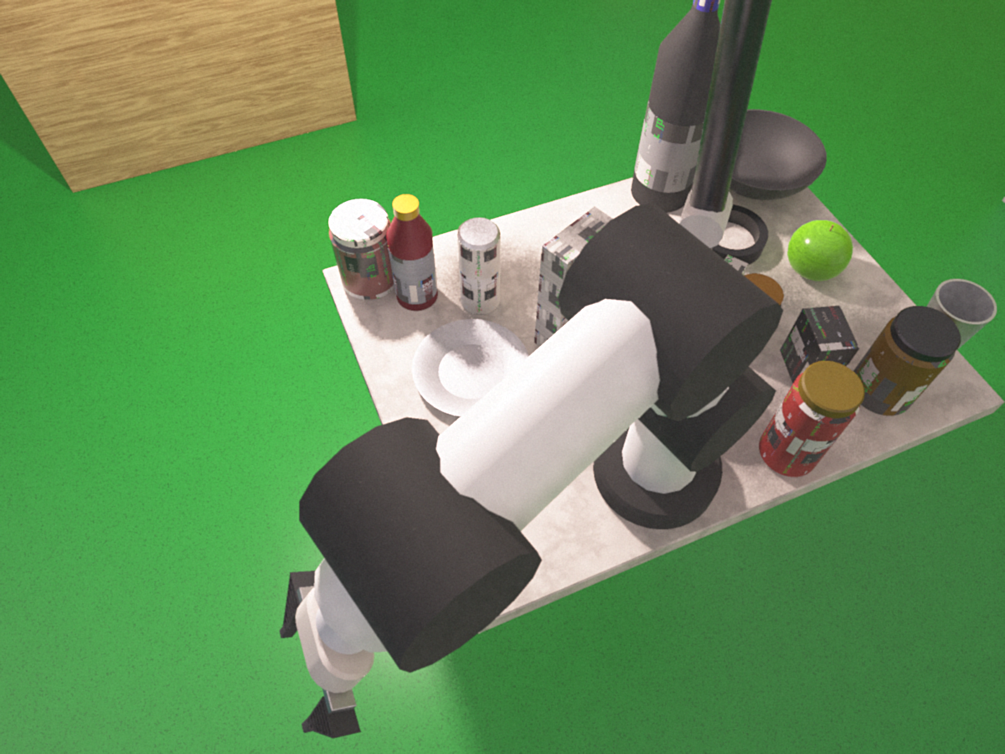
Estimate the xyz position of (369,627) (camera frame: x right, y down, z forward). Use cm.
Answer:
(-8.5, 16.0, 48.5)

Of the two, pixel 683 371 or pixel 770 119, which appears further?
pixel 770 119

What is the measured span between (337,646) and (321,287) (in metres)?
1.597

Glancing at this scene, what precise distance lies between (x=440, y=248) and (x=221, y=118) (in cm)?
145.7

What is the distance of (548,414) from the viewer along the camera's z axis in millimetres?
486

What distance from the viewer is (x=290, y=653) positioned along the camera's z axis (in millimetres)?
1510

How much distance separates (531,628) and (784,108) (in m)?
1.862

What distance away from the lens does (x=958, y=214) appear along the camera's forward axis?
2207 mm

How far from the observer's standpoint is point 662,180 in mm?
1076

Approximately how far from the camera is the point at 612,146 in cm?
235.0

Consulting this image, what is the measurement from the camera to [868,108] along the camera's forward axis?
246.6 cm

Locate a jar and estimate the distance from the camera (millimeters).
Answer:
(362, 249), 945 millimeters

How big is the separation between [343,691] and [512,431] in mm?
233

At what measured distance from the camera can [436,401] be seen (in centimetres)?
92.5

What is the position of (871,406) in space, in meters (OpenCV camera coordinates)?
(0.450, 0.036, 0.929)

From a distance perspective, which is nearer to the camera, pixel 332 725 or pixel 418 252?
pixel 332 725

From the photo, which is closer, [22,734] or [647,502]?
[647,502]

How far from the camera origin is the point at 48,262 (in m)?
2.063
